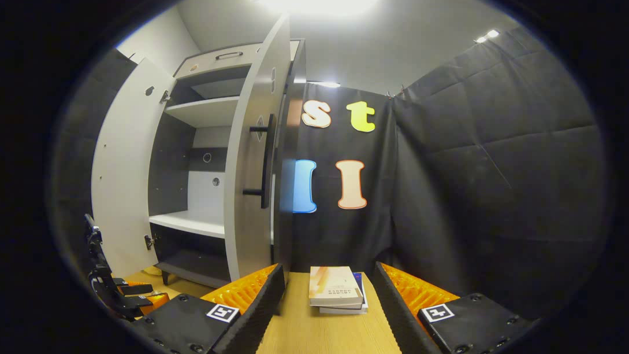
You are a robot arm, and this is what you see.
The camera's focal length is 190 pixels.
[INFO] d_depth(point (x=368, y=263), point (x=475, y=159)): 443 millimeters
[INFO] estimated depth of point (x=374, y=317): 444 millimeters
[INFO] farther one between point (x=408, y=159) and point (x=322, y=59): point (x=322, y=59)
[INFO] point (x=246, y=183) vs point (x=401, y=162) farther: point (x=401, y=162)
[INFO] point-to-point distance point (x=374, y=317)–point (x=322, y=59): 2010 millimeters
[INFO] distance from point (x=401, y=162) to point (x=368, y=263): 739 millimeters
[INFO] spatial distance point (x=408, y=159) to point (x=246, y=183): 992 millimeters
